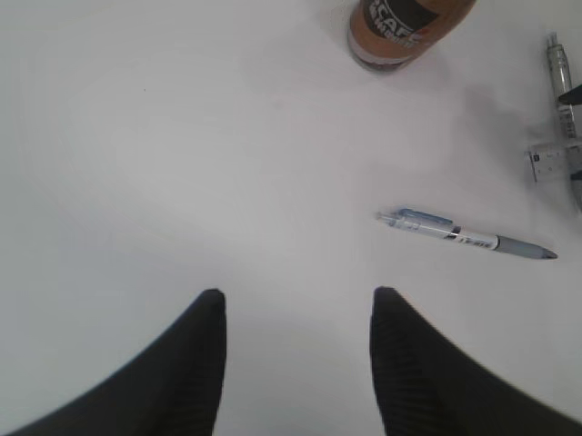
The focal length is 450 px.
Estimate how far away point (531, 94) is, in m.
0.348
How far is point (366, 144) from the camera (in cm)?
31.7
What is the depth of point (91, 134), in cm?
27.9
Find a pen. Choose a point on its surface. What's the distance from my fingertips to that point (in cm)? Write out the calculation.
Where the fingertips would meet: at (299, 321), depth ≈ 12.0 cm
Pen: at (406, 220), depth ≈ 31.0 cm
Forward = object depth − fingertip depth = 31.0 − 12.0 = 19.0 cm
Right of the fingertips ≈ 7.8 cm
Down from the fingertips ≈ -2.0 cm
Total distance = √(forward² + right² + down²) = √(19.0² + 7.8² + (-2.0)²) = 20.6 cm
